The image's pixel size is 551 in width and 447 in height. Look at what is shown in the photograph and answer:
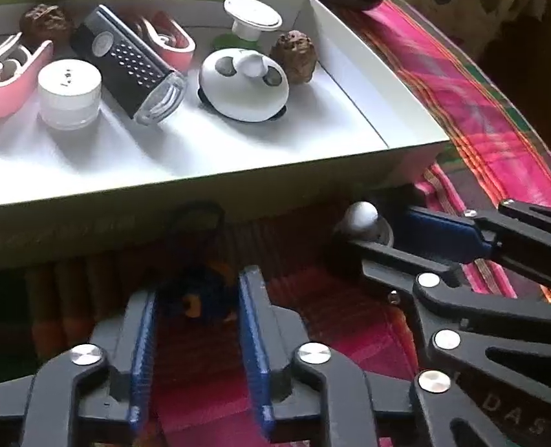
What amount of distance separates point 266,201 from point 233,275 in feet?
0.11

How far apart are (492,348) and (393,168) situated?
110 mm

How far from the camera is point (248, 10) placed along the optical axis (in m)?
0.20

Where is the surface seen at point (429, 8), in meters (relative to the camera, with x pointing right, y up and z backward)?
(0.352, 0.439, -0.723)

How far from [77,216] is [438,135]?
175 millimetres

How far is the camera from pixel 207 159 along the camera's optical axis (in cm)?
16.8

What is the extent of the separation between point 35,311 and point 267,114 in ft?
0.45

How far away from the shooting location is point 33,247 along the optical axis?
4.12 inches

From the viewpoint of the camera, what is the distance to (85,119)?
0.15 meters

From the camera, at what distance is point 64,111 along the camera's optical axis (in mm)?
137

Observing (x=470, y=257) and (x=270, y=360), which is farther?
(x=470, y=257)

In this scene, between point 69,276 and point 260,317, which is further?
point 69,276

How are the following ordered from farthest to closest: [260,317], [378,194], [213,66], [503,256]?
1. [378,194]
2. [213,66]
3. [503,256]
4. [260,317]

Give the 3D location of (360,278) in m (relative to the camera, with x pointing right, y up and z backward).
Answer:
(0.031, -0.020, -0.144)

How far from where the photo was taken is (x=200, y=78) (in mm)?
182

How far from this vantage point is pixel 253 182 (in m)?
0.13

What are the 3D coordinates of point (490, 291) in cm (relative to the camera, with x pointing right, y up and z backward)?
(12.2, -4.0, -19.9)

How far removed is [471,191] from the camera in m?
0.25

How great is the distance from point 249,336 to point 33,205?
6.5cm

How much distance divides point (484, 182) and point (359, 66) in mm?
124

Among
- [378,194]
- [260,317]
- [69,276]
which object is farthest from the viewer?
[378,194]

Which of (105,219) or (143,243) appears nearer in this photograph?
(105,219)

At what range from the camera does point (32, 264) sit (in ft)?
0.37
